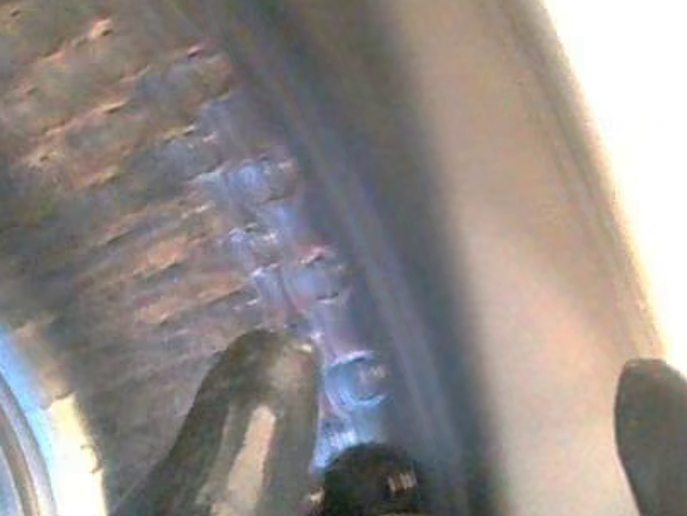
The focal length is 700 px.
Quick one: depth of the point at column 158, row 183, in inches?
16.7 in
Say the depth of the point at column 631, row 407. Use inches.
3.8 in
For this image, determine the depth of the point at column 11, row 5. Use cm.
38.0 cm
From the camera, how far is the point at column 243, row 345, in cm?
8.7 cm
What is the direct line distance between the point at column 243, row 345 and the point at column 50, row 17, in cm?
35.2 cm
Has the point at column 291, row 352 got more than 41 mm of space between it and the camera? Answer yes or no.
yes
